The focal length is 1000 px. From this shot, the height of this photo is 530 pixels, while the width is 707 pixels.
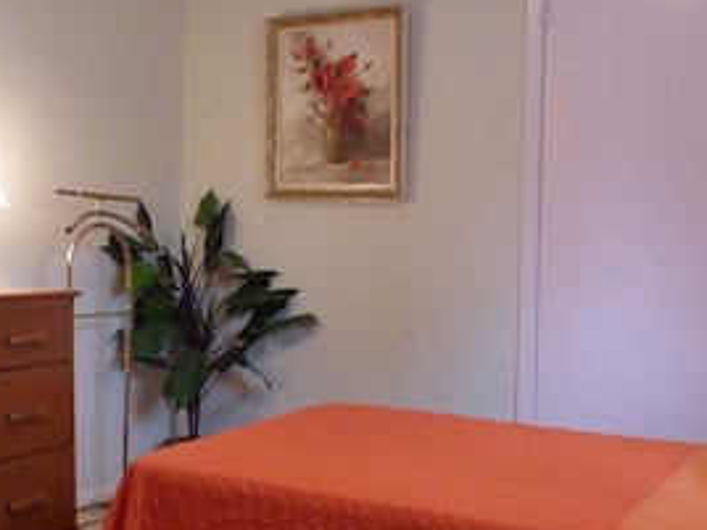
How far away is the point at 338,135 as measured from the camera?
419 cm

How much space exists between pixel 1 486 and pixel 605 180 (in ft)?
7.60

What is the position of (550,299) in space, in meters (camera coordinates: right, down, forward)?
(0.74, 0.13, 3.77)

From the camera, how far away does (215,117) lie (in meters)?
4.51

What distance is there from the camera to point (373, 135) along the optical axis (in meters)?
4.11

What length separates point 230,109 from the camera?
14.7ft

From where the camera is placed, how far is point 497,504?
2.15 meters

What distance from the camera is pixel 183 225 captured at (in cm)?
457

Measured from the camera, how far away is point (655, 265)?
3578 millimetres

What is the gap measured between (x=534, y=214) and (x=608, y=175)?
31 centimetres

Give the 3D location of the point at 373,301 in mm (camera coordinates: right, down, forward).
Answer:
(81, 155, 4154)

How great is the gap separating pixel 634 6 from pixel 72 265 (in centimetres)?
236

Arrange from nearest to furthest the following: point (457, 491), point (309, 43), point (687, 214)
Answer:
point (457, 491) → point (687, 214) → point (309, 43)

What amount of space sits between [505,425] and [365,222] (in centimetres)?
140

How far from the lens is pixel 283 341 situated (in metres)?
4.37

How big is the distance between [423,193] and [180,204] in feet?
3.98

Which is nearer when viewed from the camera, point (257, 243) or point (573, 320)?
point (573, 320)

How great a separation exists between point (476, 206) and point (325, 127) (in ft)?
2.47

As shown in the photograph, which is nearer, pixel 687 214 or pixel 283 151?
pixel 687 214

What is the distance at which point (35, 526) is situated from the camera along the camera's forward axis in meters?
3.14

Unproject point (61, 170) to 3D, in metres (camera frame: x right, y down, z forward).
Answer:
(-1.17, -0.38, 3.97)

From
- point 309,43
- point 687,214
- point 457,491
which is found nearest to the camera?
point 457,491

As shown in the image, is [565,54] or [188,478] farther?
[565,54]
